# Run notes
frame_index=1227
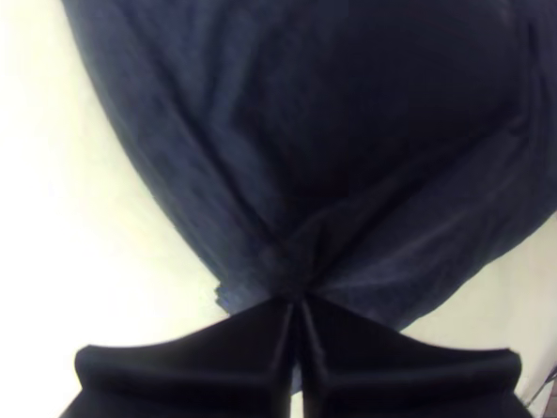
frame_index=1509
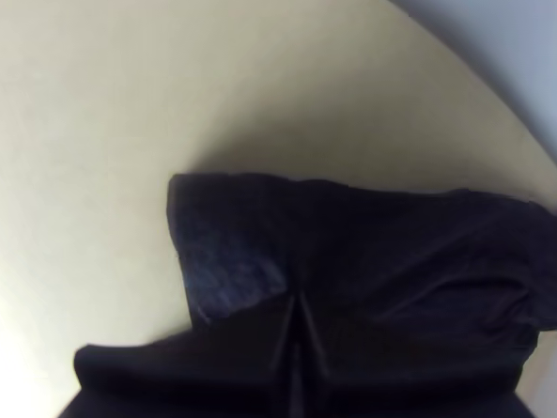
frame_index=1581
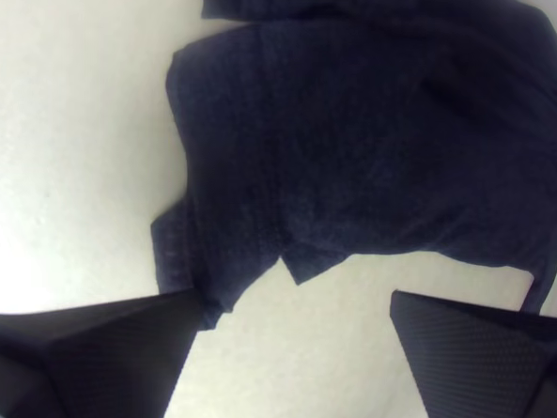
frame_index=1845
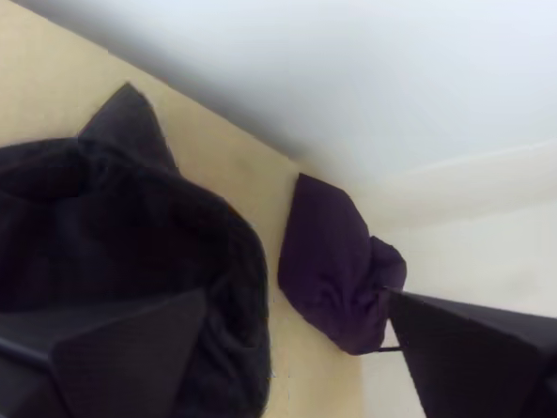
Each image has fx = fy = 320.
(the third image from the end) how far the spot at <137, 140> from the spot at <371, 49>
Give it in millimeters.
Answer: distance from the spot at <137, 140> to the spot at <371, 49> is roughly 182 millimeters
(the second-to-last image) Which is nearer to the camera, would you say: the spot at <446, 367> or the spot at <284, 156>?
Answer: Measured from the camera, the closer of the spot at <446, 367> and the spot at <284, 156> is the spot at <446, 367>.
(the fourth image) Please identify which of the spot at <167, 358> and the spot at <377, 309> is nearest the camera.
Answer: Between the spot at <167, 358> and the spot at <377, 309>, the one closer to the camera is the spot at <167, 358>.
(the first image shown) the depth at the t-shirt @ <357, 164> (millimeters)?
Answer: The t-shirt @ <357, 164> appears at a camera distance of 185 millimeters.
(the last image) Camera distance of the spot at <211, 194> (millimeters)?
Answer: The spot at <211, 194> sits 236 millimeters from the camera.
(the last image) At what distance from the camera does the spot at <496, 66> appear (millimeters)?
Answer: From the lens, the spot at <496, 66> is about 371 millimeters away.
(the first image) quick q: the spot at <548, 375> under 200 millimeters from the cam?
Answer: No
